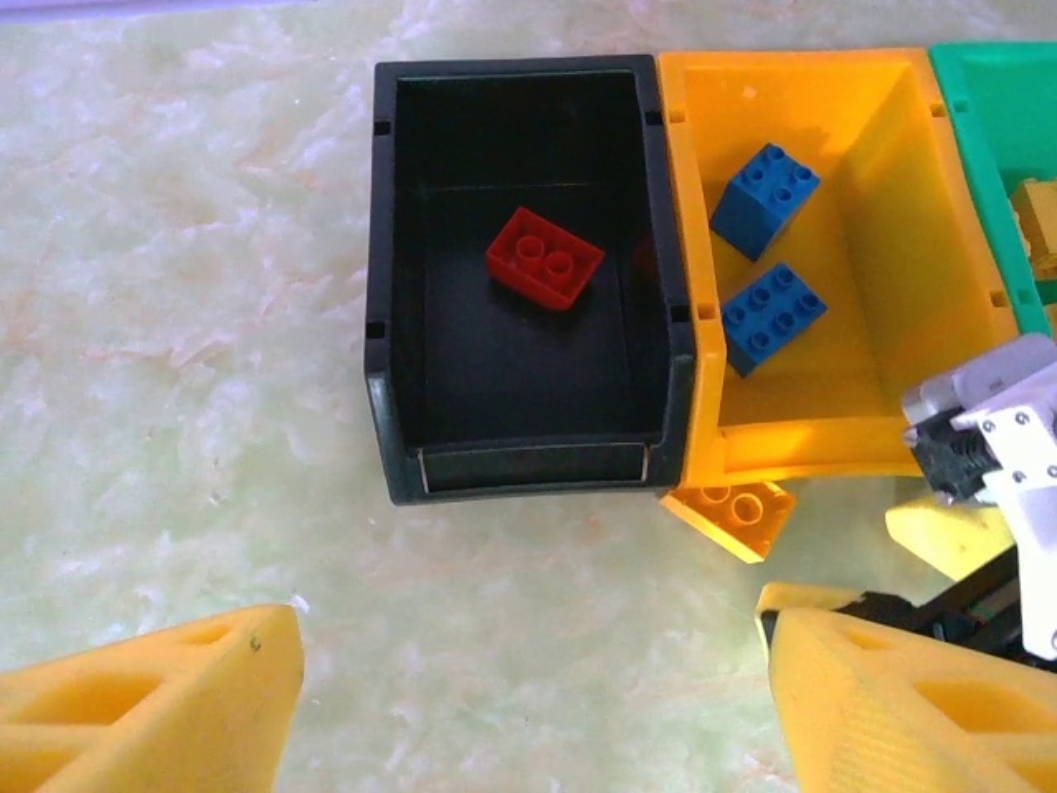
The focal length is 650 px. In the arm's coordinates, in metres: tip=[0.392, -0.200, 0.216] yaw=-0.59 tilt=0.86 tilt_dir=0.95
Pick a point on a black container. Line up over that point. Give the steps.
Black container: at (504, 395)
Spot straight below the gripper: (520, 621)
Gap right in the image ≈ -0.010 m
Gap up in the image ≈ 0.101 m
Image right, in the arm's axes = (cos(yaw), sin(yaw)) = (cos(-0.59), sin(-0.59)) = (0.831, -0.556)
Image up, in the arm's axes = (-sin(yaw), cos(yaw)) = (0.556, 0.831)
Move = gap right · image right + gap up · image up = -0.010 · (0.831, -0.556) + 0.101 · (0.556, 0.831) = (0.048, 0.089) m
Target = tip + move = (0.392, -0.200) + (0.048, 0.089) = (0.440, -0.111) m
Distance to move = √(0.048² + 0.089²) = 0.101 m
Already lined up (within 0.02 m)? 0.101 ≥ 0.02, so no
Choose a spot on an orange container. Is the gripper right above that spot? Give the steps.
Orange container: at (886, 240)
Spot straight below the gripper: (520, 621)
Gap right in the image ≈ 0.167 m
Gap up in the image ≈ 0.169 m
Image right, in the arm's axes = (cos(yaw), sin(yaw)) = (cos(-0.59), sin(-0.59)) = (0.831, -0.556)
Image up, in the arm's axes = (-sin(yaw), cos(yaw)) = (0.556, 0.831)
Move = gap right · image right + gap up · image up = 0.167 · (0.831, -0.556) + 0.169 · (0.556, 0.831) = (0.233, 0.048) m
Target = tip + move = (0.392, -0.200) + (0.233, 0.048) = (0.625, -0.152) m
Distance to move = √(0.233² + 0.048²) = 0.238 m
Lined up (within 0.02 m)? 0.238 ≥ 0.02, so no
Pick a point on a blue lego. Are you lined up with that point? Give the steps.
Blue lego: at (768, 190)
Spot straight below the gripper: (520, 621)
Gap right in the image ≈ 0.114 m
Gap up in the image ≈ 0.192 m
Image right, in the arm's axes = (cos(yaw), sin(yaw)) = (cos(-0.59), sin(-0.59)) = (0.831, -0.556)
Image up, in the arm's axes = (-sin(yaw), cos(yaw)) = (0.556, 0.831)
Move = gap right · image right + gap up · image up = 0.114 · (0.831, -0.556) + 0.192 · (0.556, 0.831) = (0.201, 0.096) m
Target = tip + move = (0.392, -0.200) + (0.201, 0.096) = (0.593, -0.104) m
Distance to move = √(0.201² + 0.096²) = 0.223 m
Lined up (within 0.02 m)? 0.223 ≥ 0.02, so no
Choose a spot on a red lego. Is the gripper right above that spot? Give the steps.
Red lego: at (545, 263)
Spot straight below the gripper: (520, 621)
Gap right in the image ≈ 0.009 m
Gap up in the image ≈ 0.159 m
Image right, in the arm's axes = (cos(yaw), sin(yaw)) = (cos(-0.59), sin(-0.59)) = (0.831, -0.556)
Image up, in the arm's axes = (-sin(yaw), cos(yaw)) = (0.556, 0.831)
Move = gap right · image right + gap up · image up = 0.009 · (0.831, -0.556) + 0.159 · (0.556, 0.831) = (0.096, 0.127) m
Target = tip + move = (0.392, -0.200) + (0.096, 0.127) = (0.488, -0.073) m
Distance to move = √(0.096² + 0.127²) = 0.159 m
Lined up (within 0.02 m)? 0.159 ≥ 0.02, so no
